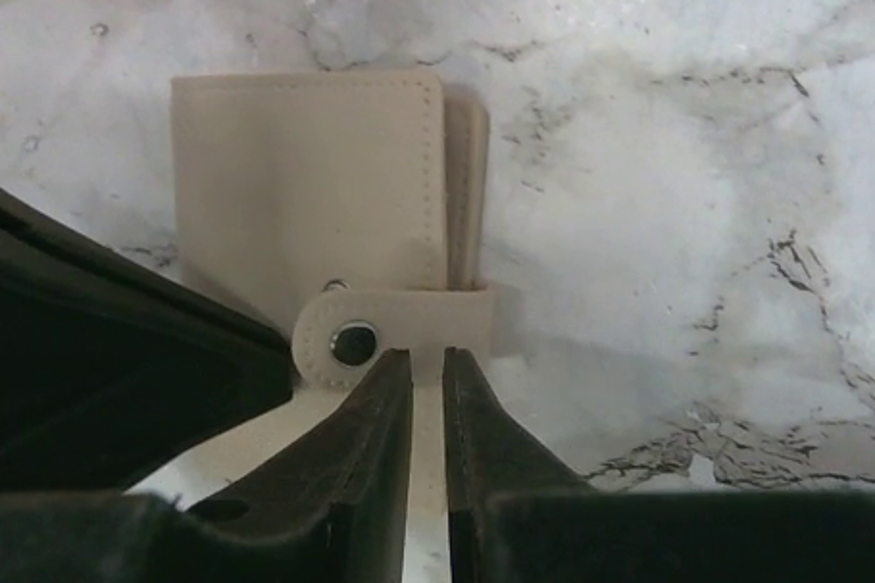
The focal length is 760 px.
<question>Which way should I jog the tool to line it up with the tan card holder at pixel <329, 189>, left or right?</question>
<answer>Left.</answer>
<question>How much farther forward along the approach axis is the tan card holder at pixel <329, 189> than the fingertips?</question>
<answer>4.3 centimetres.</answer>
